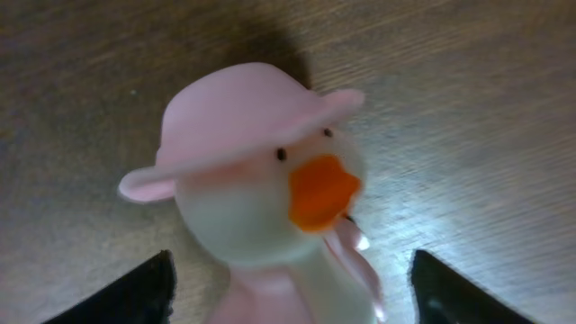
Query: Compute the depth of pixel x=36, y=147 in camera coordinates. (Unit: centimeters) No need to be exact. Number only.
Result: 10
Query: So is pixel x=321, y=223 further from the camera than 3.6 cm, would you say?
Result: yes
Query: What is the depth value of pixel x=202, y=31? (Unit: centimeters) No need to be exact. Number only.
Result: 9
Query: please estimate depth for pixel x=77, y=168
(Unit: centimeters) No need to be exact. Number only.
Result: 11
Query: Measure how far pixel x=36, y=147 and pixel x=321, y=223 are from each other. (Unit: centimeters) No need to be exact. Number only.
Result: 10
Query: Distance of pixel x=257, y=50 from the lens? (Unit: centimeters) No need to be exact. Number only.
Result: 10
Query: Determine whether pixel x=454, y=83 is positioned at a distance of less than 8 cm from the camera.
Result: no
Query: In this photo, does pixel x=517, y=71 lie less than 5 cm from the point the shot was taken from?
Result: no
